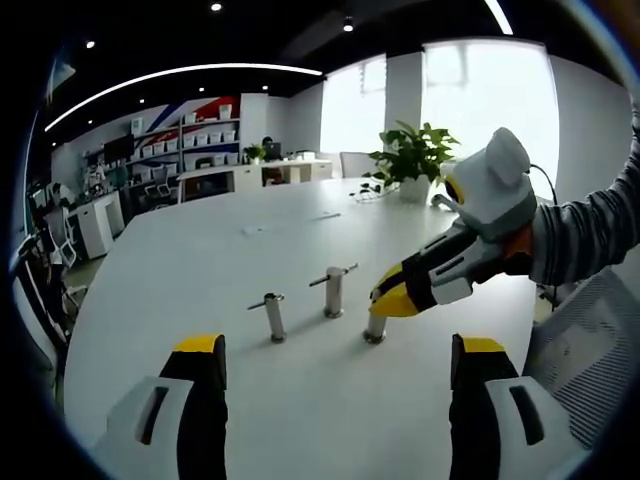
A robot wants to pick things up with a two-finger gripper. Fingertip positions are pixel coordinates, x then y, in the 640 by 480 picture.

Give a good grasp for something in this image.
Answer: [[299, 294], [356, 289]]

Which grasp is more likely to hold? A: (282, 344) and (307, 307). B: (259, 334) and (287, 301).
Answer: B

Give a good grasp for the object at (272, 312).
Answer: [[263, 317], [290, 317]]

